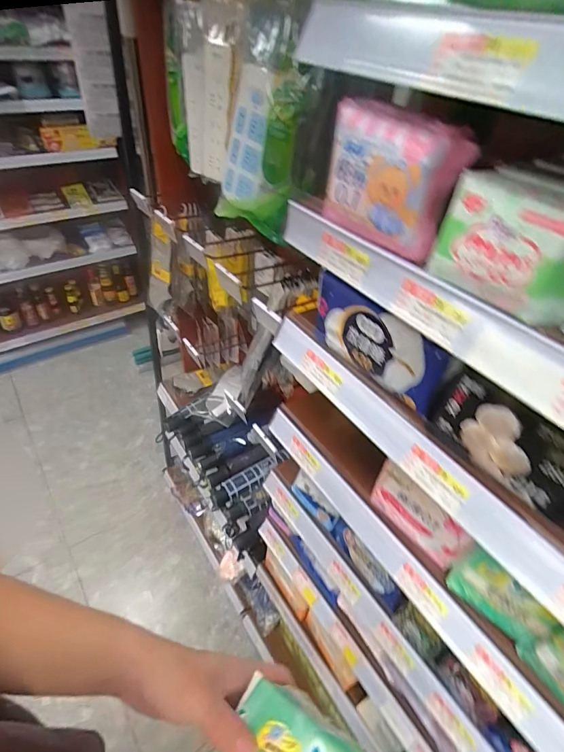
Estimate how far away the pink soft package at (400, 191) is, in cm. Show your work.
Opposite edges: (339, 102), (470, 167)
True size ≈ 11.5 cm
Apparent size = √((470 − 339)² + (167 − 102)²) = 146 px
Focal length ≈ 390 px
Distance = focal length × true size / apparent size = 390 × 11.5 / 146 = 30.7 cm
